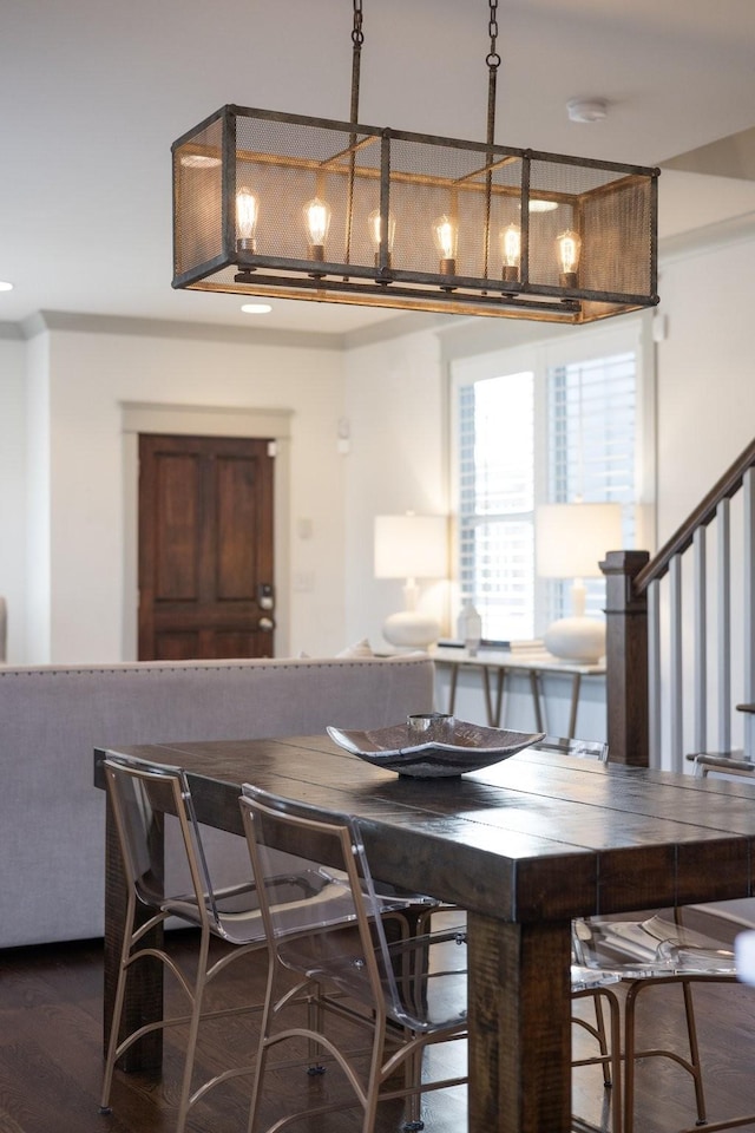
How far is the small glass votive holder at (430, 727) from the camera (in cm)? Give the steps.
Opposite edges: (406, 723), (455, 723)
True size ≈ 11.2 cm
Size in pixels = 455 - 406 = 49 px
Focal length ≈ 1400 px
Depth = focal length × true size / size in pixels = 1400 × 11.2 / 49 = 320.0 cm
